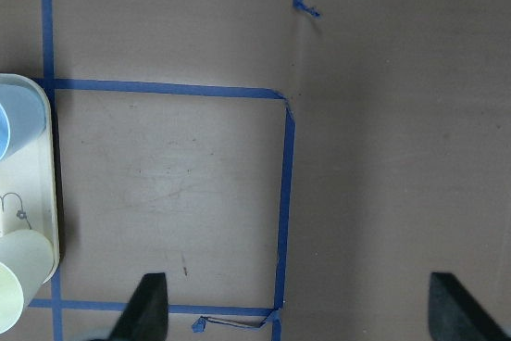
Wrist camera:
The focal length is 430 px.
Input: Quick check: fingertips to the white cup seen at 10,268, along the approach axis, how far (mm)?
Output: Around 201 mm
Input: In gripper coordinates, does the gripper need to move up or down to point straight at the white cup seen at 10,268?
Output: Down
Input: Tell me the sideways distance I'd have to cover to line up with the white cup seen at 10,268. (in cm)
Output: Left 23.9 cm
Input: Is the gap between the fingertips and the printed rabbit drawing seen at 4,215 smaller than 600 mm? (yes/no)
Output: Yes
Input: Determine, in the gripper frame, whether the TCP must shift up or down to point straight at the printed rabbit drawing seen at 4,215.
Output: Down
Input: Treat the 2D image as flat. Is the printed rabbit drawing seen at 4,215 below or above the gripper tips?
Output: Above
